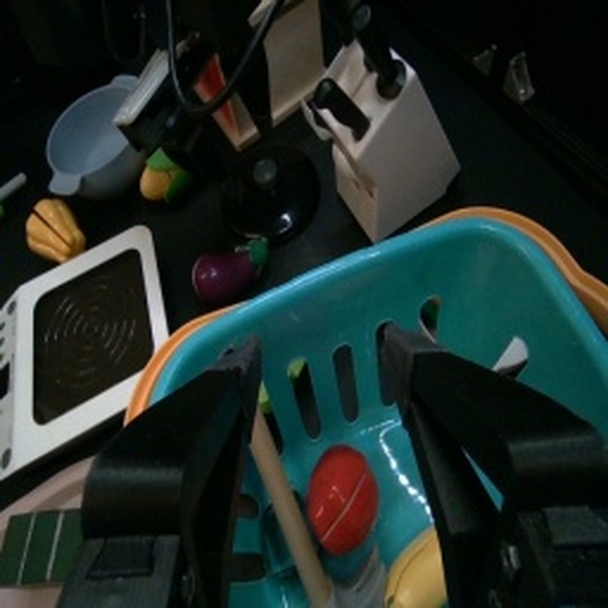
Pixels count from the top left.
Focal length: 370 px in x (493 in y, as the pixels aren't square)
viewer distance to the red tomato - 0.227 m.
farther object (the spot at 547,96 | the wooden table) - No wooden table in view.
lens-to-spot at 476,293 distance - 0.231 m.
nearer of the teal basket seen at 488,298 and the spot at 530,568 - The spot at 530,568.
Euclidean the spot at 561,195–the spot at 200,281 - 0.337 m.
